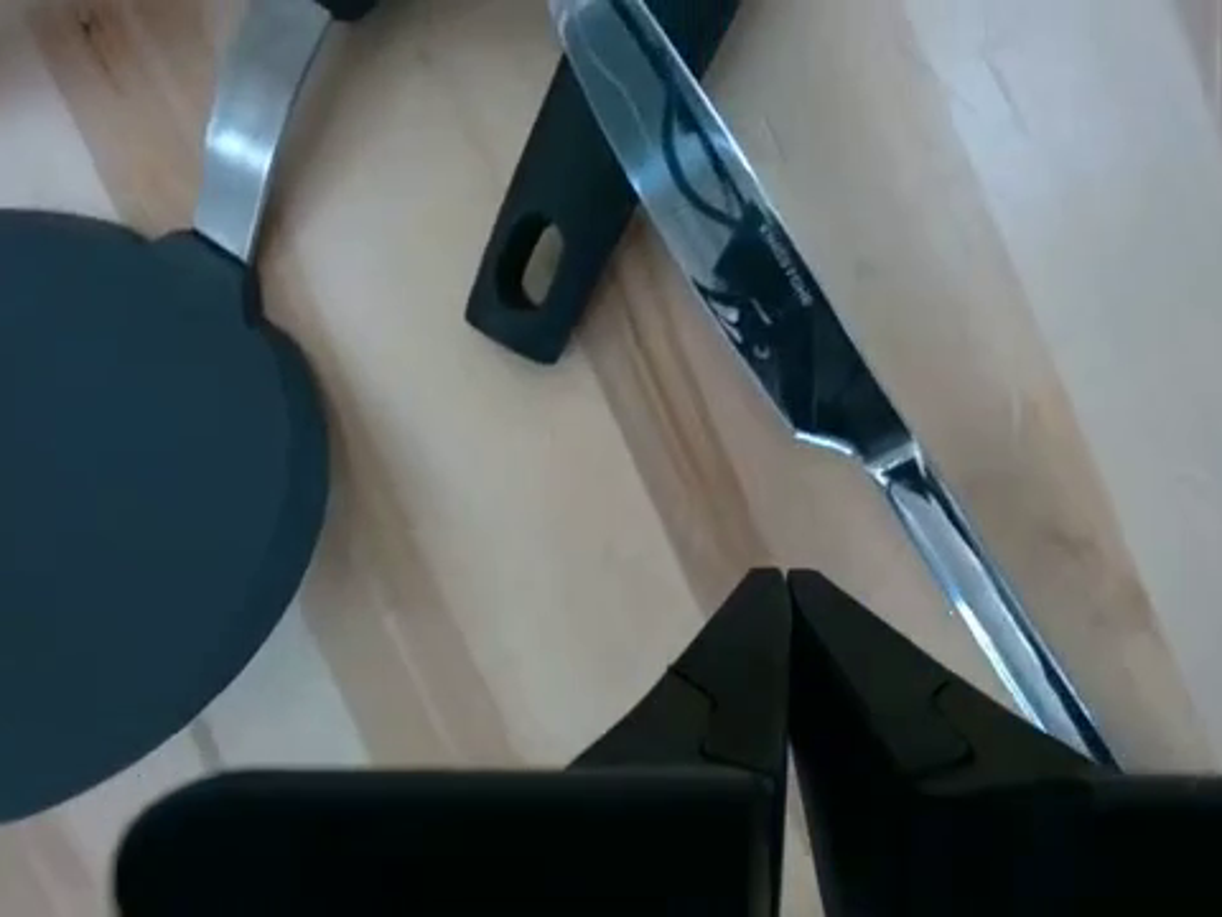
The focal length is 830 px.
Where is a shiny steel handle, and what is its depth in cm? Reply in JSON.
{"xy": [986, 597], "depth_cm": 17.2}
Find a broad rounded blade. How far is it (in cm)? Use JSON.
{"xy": [70, 510], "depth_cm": 15.6}
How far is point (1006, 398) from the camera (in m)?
0.17
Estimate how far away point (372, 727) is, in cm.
19.9
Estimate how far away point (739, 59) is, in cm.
16.7
